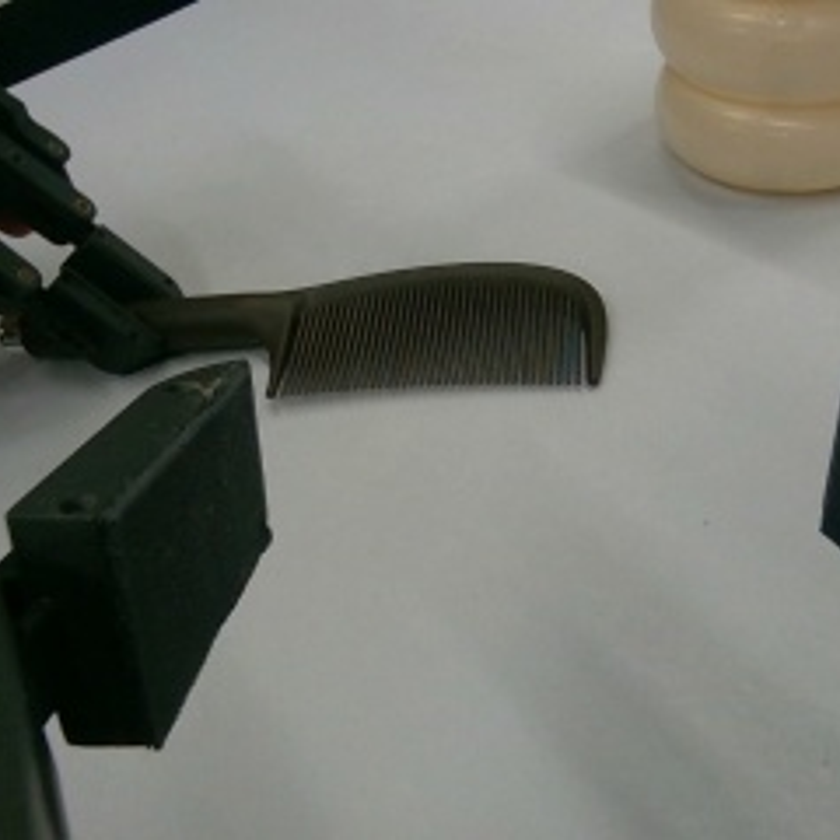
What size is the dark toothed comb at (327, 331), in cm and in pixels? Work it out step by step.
Real size ≈ 15.0 cm
Edge pixels: (167, 337), (604, 321)
Size in the image = √((604 - 167)² + (337 - 321)²) = 437 px
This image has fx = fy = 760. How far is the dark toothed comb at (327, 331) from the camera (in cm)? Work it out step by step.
Distance from the camera = focal length × real size / size in the image = 760 × 15.0 / 437 = 26.1 cm
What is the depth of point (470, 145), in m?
0.33
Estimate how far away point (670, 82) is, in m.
0.27
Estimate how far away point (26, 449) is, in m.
0.25
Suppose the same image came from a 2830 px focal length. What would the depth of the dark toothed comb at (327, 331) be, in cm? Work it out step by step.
Distance from the camera = focal length × real size / size in the image = 2830 × 15.0 / 437 = 97.1 cm
